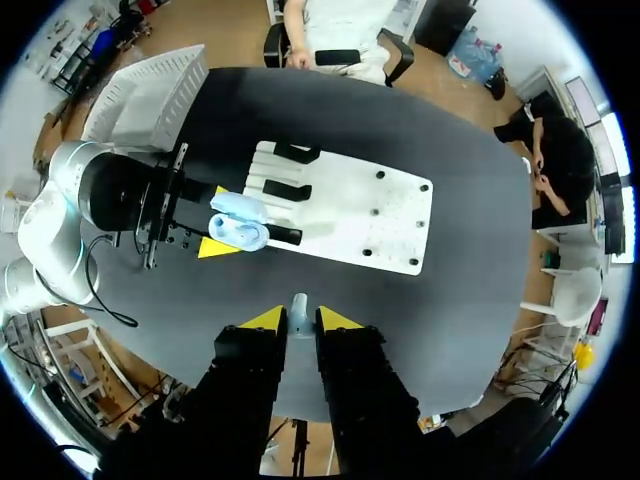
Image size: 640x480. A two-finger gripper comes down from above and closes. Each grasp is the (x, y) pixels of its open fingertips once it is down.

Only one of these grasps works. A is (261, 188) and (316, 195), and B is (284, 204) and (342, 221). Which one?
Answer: A

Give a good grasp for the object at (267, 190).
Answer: [[260, 186], [316, 200]]

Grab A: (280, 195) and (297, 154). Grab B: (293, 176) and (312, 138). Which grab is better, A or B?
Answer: B

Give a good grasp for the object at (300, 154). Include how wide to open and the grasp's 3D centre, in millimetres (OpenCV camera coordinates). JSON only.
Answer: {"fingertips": [[293, 168], [300, 144]], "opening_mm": 41, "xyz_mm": [-17, -116, 304]}

